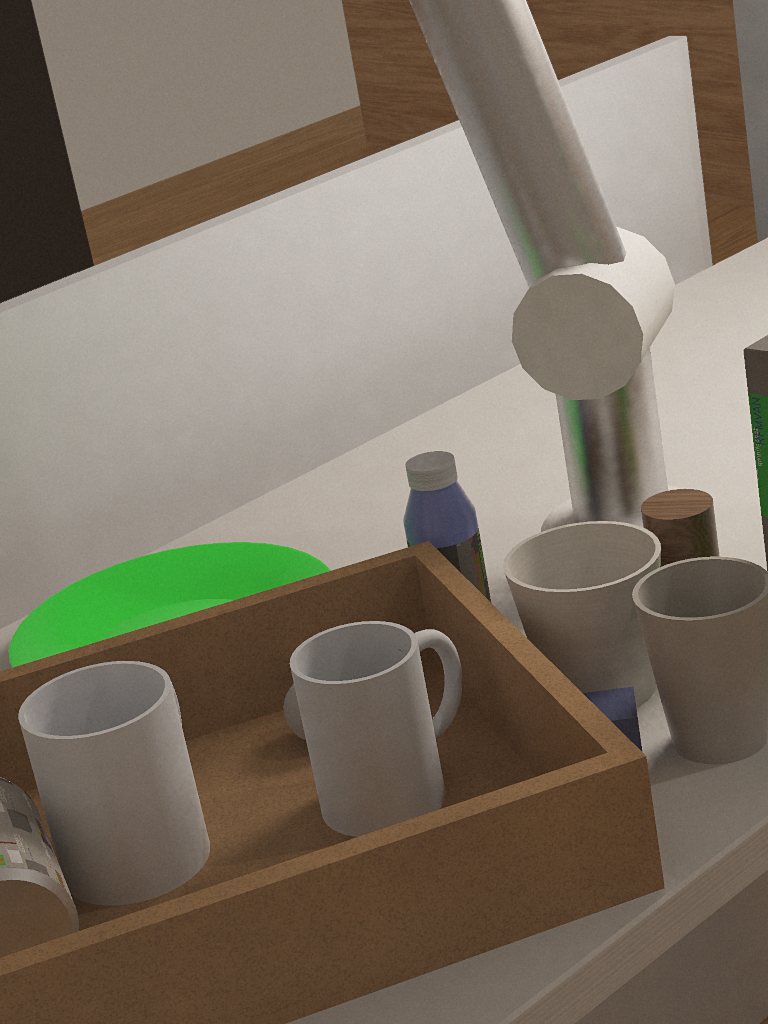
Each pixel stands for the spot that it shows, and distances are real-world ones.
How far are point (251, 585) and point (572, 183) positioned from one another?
0.36 metres

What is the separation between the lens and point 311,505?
152.5 centimetres

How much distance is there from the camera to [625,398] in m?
1.27

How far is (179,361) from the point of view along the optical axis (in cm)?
159.1

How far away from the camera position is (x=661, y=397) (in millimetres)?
1601

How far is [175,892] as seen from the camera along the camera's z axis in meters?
1.08

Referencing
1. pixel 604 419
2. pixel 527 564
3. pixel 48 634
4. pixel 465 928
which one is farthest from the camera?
pixel 48 634

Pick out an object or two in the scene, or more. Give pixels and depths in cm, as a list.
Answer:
- mug (116, 782): 104.8 cm

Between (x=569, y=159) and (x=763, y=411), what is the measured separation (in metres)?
0.21

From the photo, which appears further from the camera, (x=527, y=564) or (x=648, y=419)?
(x=648, y=419)

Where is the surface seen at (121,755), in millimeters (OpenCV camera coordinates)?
(-132, 122, 1043)

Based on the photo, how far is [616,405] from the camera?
1.27 metres

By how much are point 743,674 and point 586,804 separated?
0.478 ft

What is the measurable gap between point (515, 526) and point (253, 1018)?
0.54 metres

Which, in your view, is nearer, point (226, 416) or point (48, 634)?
point (48, 634)

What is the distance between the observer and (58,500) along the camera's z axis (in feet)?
5.05

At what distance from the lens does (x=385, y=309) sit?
172.7 centimetres

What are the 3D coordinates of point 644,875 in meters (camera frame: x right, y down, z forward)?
(0.126, 0.176, 1.006)
